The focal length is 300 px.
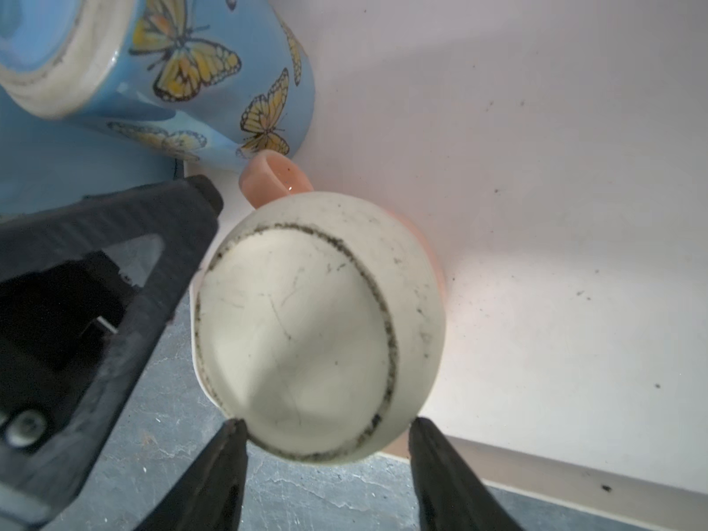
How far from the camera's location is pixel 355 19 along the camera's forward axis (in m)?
0.162

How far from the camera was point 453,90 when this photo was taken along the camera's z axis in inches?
5.95

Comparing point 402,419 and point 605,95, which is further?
point 605,95

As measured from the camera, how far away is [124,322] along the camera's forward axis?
7.3 centimetres

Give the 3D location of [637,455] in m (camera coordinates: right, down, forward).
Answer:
(0.125, 0.079, 0.144)

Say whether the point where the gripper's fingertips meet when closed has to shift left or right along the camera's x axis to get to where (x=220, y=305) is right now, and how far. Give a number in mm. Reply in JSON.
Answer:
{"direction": "left", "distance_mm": 34}

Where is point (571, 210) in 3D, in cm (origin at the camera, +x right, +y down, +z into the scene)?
(9.7, -2.3, 14.2)

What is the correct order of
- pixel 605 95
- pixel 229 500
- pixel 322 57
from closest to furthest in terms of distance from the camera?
pixel 229 500
pixel 605 95
pixel 322 57

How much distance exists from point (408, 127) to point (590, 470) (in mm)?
179

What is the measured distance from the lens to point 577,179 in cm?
14.1

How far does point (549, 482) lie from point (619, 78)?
17.1cm

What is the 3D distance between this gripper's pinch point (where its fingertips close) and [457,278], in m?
0.100

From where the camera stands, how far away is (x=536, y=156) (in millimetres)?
144

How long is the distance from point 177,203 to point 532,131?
0.497 ft

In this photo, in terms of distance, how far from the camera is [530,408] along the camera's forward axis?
0.155 metres

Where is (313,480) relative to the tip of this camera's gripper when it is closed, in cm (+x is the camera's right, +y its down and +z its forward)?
(-1.9, 8.7, 10.6)

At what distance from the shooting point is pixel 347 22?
0.163 m

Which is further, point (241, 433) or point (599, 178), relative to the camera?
point (599, 178)

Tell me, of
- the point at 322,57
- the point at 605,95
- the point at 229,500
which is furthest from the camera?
the point at 322,57

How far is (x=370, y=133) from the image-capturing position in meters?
0.165

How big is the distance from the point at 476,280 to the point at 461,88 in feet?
0.292

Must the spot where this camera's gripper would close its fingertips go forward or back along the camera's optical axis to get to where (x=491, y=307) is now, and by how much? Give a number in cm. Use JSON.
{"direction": "forward", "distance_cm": 6.2}

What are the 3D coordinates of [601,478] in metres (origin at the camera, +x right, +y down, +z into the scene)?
(0.113, 0.092, 0.148)

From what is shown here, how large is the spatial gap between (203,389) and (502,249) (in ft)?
0.724

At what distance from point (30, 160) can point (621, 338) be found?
0.281 m

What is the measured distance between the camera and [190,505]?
0.057 meters

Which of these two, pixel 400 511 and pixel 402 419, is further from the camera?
pixel 400 511
